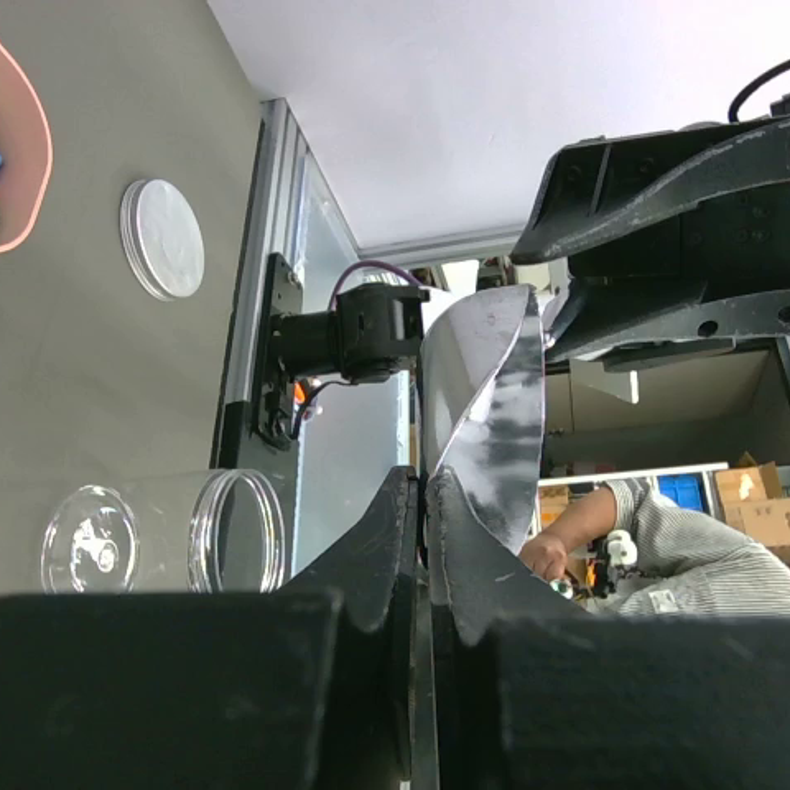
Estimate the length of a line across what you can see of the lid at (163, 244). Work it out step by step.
True span ≈ 8.5 cm
Edge pixels: (142, 179), (181, 296)
Span in pixels = √((181 - 142)² + (296 - 179)²) = 123 px
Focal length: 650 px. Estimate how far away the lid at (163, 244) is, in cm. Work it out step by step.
Depth = focal length · true span / span in pixels = 650 · 8.5 / 123 = 44.9 cm
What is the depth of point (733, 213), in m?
0.258
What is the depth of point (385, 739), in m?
0.061
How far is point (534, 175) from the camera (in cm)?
84.9
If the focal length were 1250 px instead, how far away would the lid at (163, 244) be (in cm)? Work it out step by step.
Depth = focal length · true span / span in pixels = 1250 · 8.5 / 123 = 86.4 cm
